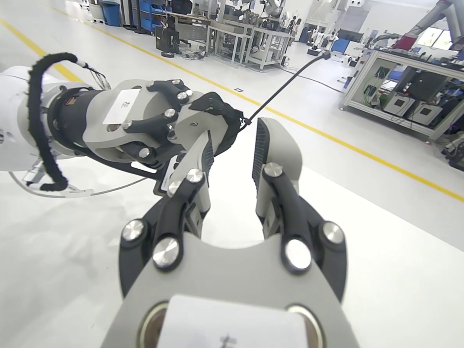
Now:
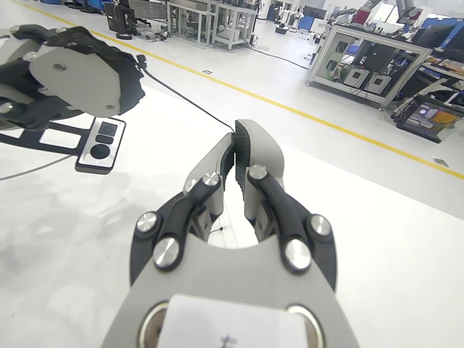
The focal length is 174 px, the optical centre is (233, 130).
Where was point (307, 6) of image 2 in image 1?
[342, 30]
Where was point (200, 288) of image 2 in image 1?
on the gripper
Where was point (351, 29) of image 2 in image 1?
[393, 55]
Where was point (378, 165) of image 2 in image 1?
[427, 208]
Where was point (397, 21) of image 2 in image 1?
[450, 48]
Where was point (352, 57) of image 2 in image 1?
[393, 82]
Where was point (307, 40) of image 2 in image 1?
[341, 62]
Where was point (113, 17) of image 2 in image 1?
[161, 38]
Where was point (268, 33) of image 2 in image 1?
[299, 54]
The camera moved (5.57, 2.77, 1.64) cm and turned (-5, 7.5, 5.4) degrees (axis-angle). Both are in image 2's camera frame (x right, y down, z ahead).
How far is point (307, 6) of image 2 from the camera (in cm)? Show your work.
In image 1: (342, 30)
Lens distortion: small
Corrected for the turn = (342, 30) rotated by (5, -7.5, -5.4) degrees = (307, 8)
Parallax in y = 8 - 6 = 2 px, too small to triangulate
Estimated depth ≈ 526.3 cm
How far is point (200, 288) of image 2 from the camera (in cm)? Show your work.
In image 1: it moves with the camera, so can't triangulate
Estimated depth ≈ 4.9 cm
